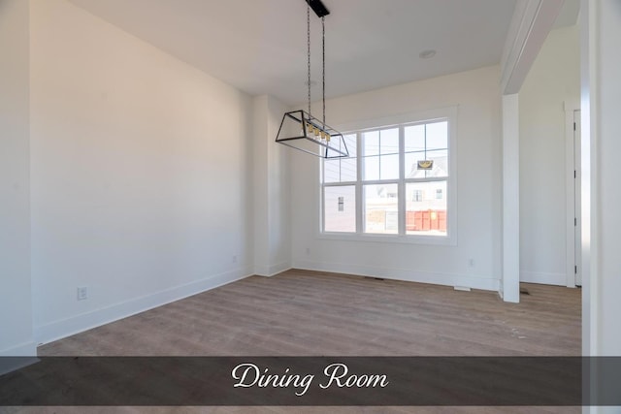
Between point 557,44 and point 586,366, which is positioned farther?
point 557,44

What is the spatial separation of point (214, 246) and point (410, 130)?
3628 millimetres

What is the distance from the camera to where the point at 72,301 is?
276 cm

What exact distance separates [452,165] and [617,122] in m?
3.34

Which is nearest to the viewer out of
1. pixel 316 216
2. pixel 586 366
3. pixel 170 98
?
pixel 586 366

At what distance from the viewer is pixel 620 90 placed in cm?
114

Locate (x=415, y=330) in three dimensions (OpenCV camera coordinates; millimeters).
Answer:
(1025, 1200, 2801)

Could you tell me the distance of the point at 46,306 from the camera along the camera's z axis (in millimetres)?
2576

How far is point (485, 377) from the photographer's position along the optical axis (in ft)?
6.64

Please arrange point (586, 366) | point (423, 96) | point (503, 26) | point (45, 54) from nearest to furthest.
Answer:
point (586, 366) < point (45, 54) < point (503, 26) < point (423, 96)

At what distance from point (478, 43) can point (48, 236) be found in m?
5.02

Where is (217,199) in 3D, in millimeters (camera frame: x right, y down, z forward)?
(-1443, -121, 4477)

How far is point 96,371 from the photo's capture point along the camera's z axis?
2131 mm

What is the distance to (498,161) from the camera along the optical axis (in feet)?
13.2

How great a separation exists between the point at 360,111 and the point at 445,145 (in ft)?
5.03

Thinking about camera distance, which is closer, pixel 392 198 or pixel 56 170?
pixel 56 170

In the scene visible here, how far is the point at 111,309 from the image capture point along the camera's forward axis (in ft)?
9.99

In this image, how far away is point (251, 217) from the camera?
203 inches

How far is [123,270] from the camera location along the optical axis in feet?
10.5

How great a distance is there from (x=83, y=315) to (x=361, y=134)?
453 centimetres

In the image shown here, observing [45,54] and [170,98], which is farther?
[170,98]

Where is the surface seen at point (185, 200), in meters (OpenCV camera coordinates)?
(-1.71, -0.09, 3.94)

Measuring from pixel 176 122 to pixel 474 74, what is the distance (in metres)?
4.25
